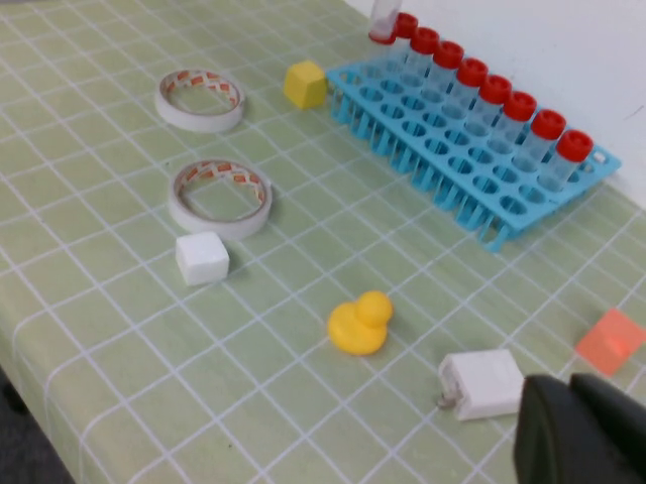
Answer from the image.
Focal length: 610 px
Question: As seen in the photo, which lies farther from the camera: the white charger located at <483, 381> or the spot at pixel <632, 41>?
[A] the spot at pixel <632, 41>
[B] the white charger located at <483, 381>
Answer: [A] the spot at pixel <632, 41>

Question: Does the spot at pixel <190, 164> or the spot at pixel <522, 48> sit farther from the camera?
[A] the spot at pixel <190, 164>
[B] the spot at pixel <522, 48>
Answer: [B] the spot at pixel <522, 48>

Question: How far from the white charger located at <483, 381> is the spot at pixel <632, 41>?
[A] 0.214 meters
[B] 0.431 meters
Answer: [B] 0.431 meters

Question: Figure out whether the spot at pixel <537, 316> or the spot at pixel <237, 111> is nearer the camera.
[A] the spot at pixel <237, 111>
[B] the spot at pixel <537, 316>
Answer: [B] the spot at pixel <537, 316>

Question: Let me check the distance from the spot at pixel <27, 68> to the spot at pixel <522, 48>.
[A] 3.682 meters
[B] 0.565 meters
[C] 1.056 meters
[D] 1.971 meters
Answer: [B] 0.565 meters

